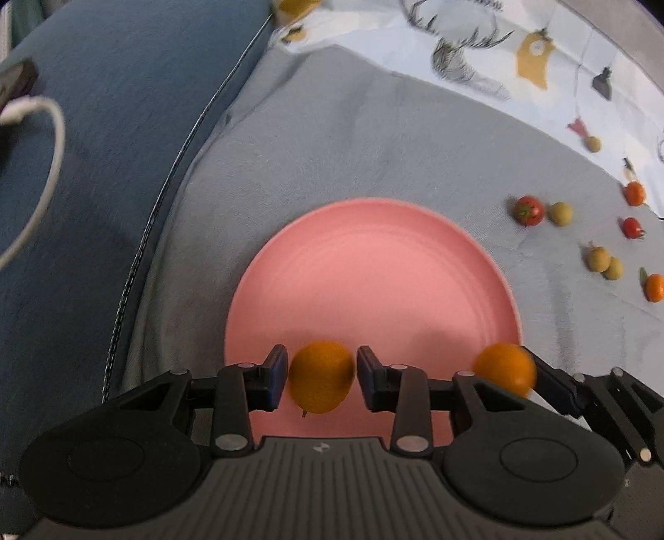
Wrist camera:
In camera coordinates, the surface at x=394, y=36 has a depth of thirty-three centimetres.
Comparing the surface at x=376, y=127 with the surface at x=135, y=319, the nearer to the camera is the surface at x=135, y=319.
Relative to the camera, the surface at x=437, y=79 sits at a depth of thirty-one centimetres.
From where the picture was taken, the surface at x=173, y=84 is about sixteen centimetres away.
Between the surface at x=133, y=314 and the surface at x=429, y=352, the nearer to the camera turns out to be the surface at x=133, y=314.
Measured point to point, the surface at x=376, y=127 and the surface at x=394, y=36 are twenty-one centimetres apart.
